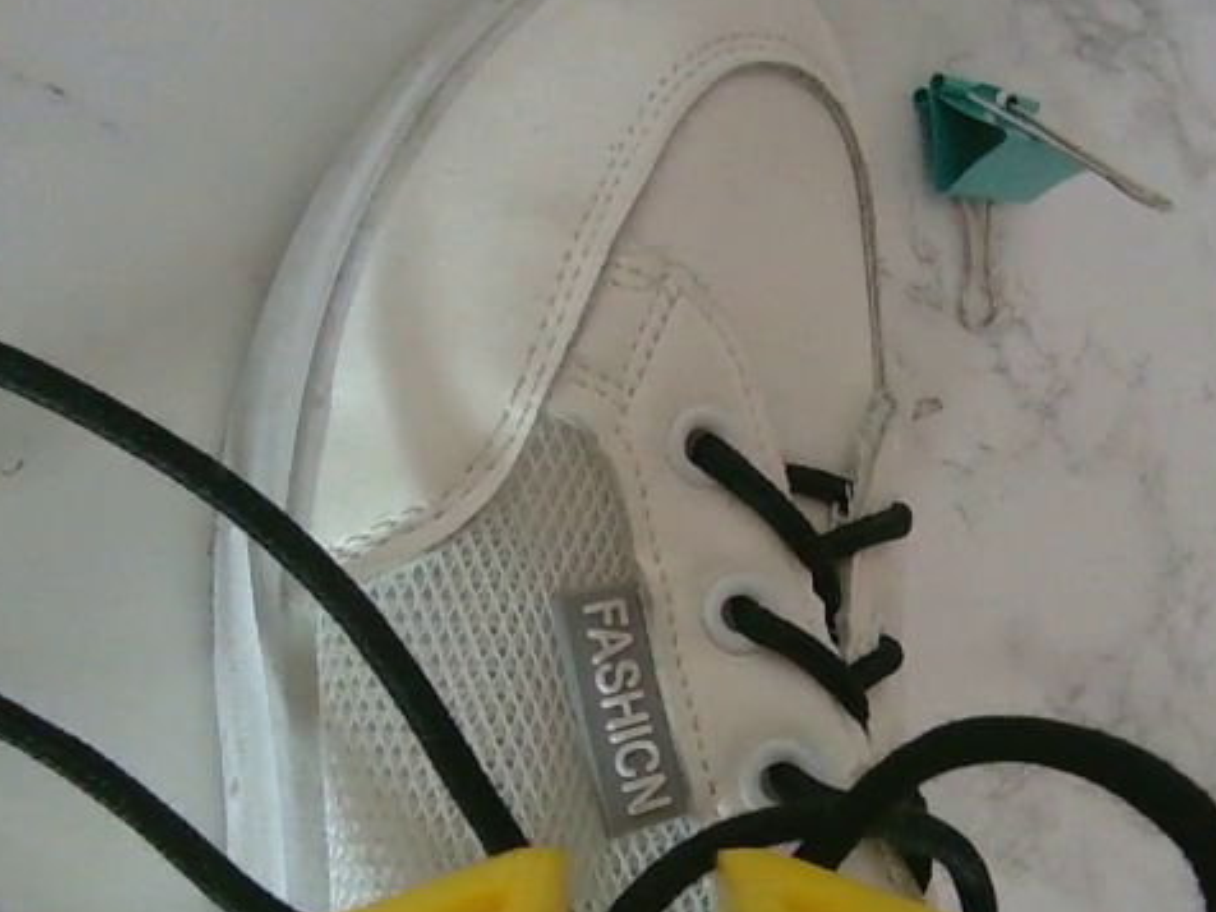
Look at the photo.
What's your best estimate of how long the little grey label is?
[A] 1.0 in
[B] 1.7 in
A
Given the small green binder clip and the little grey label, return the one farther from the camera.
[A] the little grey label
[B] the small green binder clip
B
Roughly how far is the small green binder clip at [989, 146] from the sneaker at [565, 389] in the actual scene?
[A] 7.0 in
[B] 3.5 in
A
